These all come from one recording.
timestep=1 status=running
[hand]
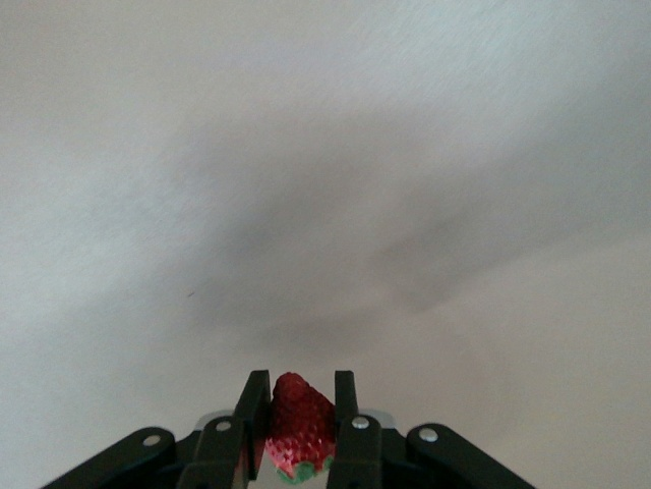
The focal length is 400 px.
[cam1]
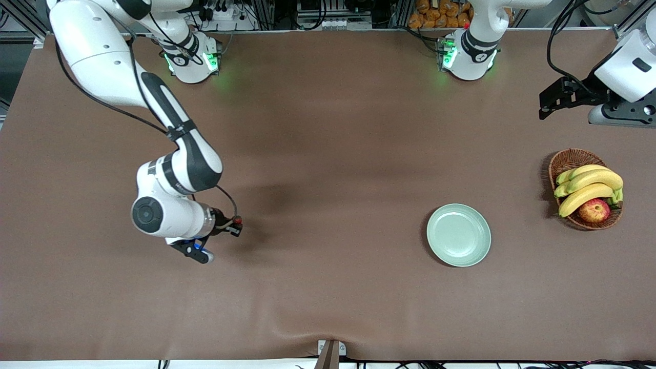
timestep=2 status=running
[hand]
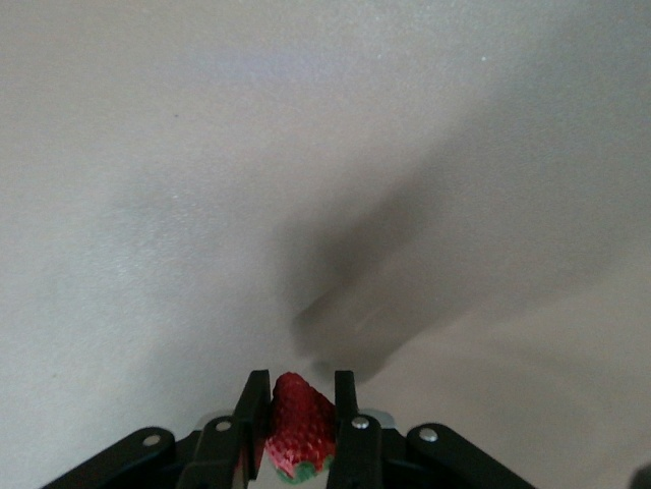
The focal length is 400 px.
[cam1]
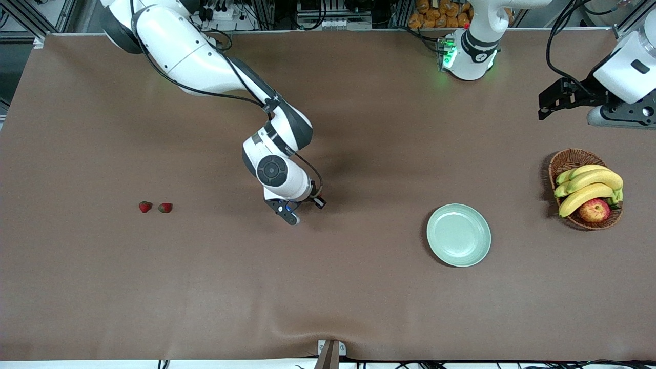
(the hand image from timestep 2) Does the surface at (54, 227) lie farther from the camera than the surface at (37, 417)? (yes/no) no
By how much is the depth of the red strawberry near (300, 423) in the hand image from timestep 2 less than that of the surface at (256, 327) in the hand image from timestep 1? 0.108 meters
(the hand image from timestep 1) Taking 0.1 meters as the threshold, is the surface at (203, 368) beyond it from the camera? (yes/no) yes
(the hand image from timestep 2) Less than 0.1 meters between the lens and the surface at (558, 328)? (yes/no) no
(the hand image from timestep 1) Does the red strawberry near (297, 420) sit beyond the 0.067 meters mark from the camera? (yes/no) yes
